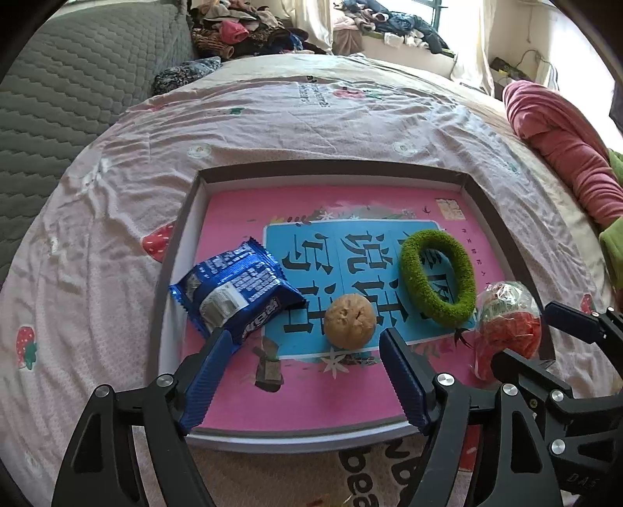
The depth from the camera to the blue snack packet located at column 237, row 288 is 14.6cm.
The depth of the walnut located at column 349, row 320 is 13.7cm.
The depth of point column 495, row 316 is 12.3cm.
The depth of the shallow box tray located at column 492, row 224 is 19.8cm.
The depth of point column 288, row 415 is 12.9cm.
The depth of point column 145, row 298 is 16.9cm.
